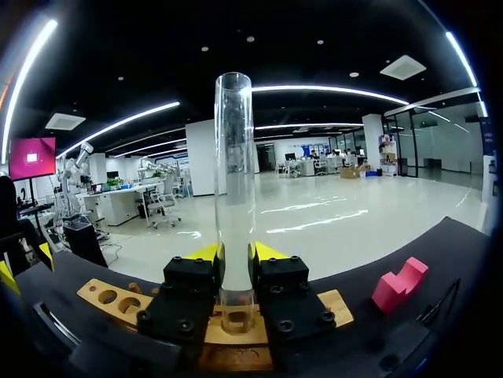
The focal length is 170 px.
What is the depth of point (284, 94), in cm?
371.9
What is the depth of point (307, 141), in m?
5.115
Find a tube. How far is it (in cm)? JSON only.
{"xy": [234, 167], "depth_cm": 8.9}
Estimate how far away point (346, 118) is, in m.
4.788
